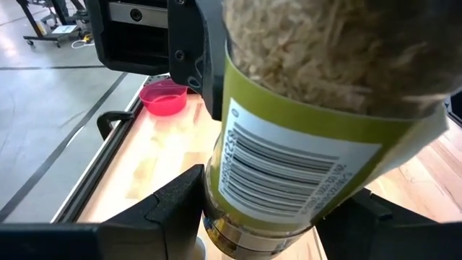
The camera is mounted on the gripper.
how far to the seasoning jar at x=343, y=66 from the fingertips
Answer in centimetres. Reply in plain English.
The gap from the gripper tips to the seasoning jar is around 7.8 centimetres.

